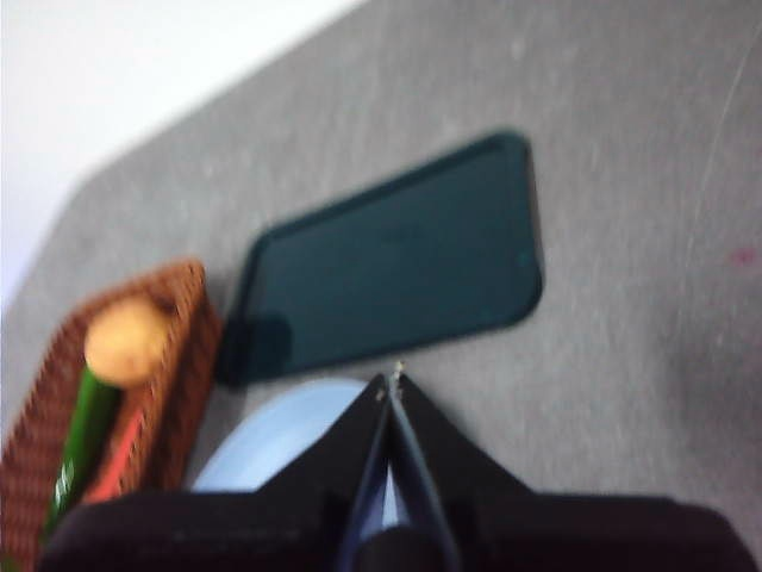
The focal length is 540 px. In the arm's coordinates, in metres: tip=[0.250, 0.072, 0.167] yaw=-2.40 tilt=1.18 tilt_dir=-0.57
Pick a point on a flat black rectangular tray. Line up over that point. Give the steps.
Flat black rectangular tray: at (393, 261)
Spot straight below the gripper: below the picture
Offset right in the picture ≈ -0.083 m
Offset up in the picture ≈ 0.203 m
Picture right, in the arm's axes = (cos(yaw), sin(yaw)) = (cos(-2.40), sin(-2.40)) = (-0.737, -0.675)
Picture up, in the arm's axes = (-sin(yaw), cos(yaw)) = (0.675, -0.737)
Move = offset right × picture right + offset up × picture up = -0.083 × (-0.737, -0.675) + 0.203 × (0.675, -0.737) = (0.198, -0.094) m
Target = tip + move = (0.250, 0.072) + (0.198, -0.094) = (0.448, -0.022) m
Length of the move = √(0.198² + (-0.094)²) = 0.219 m
Lined up to begin with (within 0.02 m)? 0.219 ≥ 0.02, so no
